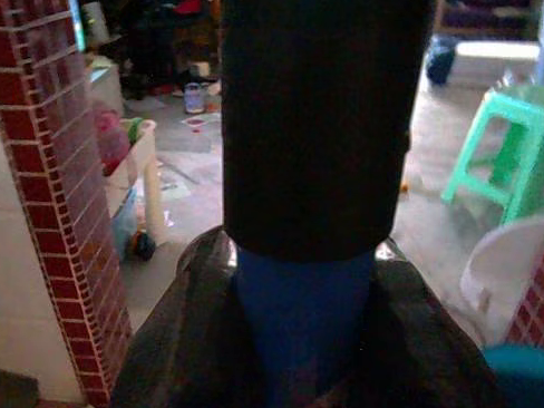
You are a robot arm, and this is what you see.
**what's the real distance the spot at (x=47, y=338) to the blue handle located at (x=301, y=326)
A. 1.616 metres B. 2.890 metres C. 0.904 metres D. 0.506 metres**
C

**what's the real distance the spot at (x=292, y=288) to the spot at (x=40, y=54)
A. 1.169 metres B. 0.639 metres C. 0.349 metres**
B

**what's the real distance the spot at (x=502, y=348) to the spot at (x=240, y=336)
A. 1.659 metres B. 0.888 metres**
B

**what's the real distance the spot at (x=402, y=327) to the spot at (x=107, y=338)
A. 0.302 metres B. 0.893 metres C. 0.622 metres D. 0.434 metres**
B

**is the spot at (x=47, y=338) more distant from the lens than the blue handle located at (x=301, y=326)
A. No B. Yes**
B

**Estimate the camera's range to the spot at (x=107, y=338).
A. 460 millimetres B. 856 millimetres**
B

